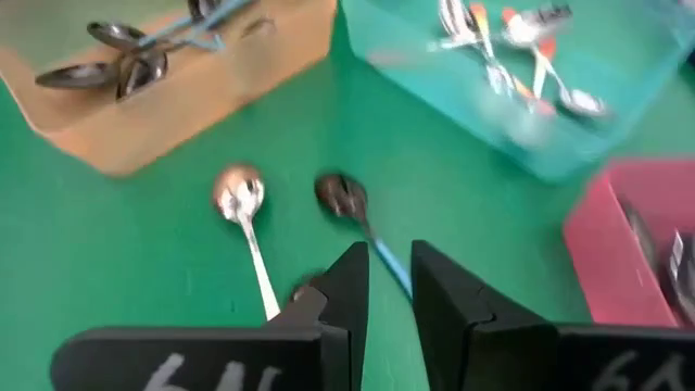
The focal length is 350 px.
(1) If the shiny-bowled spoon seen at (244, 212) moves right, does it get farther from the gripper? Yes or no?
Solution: no
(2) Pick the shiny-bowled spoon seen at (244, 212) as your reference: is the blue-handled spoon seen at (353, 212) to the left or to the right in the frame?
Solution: right
